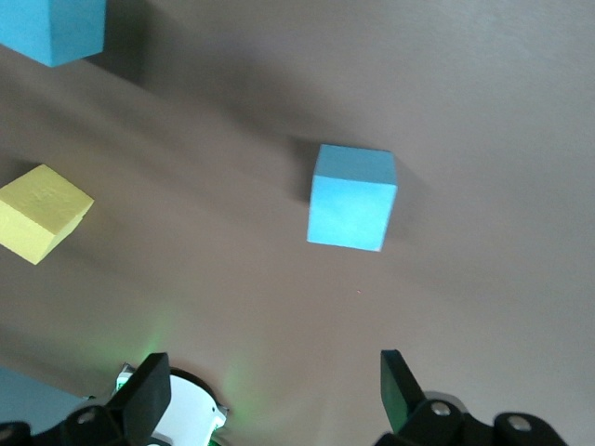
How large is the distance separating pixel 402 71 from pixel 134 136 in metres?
0.235

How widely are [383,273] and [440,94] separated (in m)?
0.184

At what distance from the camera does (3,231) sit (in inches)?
13.16

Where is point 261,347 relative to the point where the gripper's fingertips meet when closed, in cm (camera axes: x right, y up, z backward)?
(-4.0, -10.6, -31.9)

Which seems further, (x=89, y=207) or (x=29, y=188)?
(x=89, y=207)

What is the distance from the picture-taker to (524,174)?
11.36 inches

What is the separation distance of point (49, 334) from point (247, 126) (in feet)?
1.615

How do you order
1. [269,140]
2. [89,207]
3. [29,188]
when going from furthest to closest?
[89,207], [29,188], [269,140]

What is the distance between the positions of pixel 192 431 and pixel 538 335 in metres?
0.477

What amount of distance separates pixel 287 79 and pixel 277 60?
15 millimetres

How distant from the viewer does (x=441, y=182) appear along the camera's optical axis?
0.305 meters

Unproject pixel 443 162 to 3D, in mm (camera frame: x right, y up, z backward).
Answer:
(118, 51, -294)

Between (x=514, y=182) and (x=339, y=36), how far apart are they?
18.3cm

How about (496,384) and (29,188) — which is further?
(496,384)

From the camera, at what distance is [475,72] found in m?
0.252

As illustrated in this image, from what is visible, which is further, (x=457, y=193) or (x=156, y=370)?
(x=457, y=193)

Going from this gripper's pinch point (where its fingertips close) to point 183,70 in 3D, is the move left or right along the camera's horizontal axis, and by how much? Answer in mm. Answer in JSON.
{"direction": "left", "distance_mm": 81}

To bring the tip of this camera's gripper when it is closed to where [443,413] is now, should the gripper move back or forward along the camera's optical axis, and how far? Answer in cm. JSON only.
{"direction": "back", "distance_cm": 6.3}

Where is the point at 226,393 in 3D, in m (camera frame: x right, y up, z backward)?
(-0.117, -0.269, -0.570)

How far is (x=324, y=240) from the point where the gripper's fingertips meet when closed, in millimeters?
135

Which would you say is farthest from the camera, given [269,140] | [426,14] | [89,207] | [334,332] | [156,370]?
[334,332]

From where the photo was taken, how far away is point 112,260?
42.7 centimetres

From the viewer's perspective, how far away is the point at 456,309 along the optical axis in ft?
1.268

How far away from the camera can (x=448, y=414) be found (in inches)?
3.95

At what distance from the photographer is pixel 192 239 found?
15.22 inches

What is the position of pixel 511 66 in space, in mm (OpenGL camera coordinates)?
(147, 109, -246)

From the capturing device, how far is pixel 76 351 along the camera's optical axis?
568 millimetres
